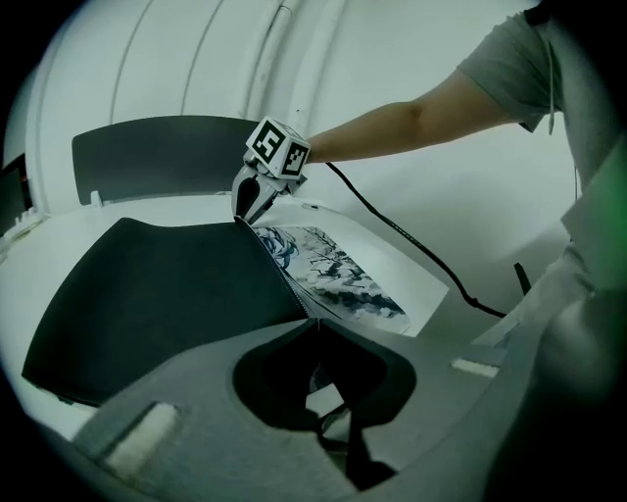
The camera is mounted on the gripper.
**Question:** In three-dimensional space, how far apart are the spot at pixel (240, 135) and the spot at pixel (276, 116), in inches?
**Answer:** around 9.9 inches

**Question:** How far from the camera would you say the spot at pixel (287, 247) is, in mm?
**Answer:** around 260 millimetres

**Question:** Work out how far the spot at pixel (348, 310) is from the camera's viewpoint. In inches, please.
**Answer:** around 6.9 inches

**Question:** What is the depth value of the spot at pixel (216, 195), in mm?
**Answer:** around 412 millimetres

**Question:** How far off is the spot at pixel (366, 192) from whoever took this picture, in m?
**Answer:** around 0.607 metres

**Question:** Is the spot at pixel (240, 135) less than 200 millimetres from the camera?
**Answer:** nope

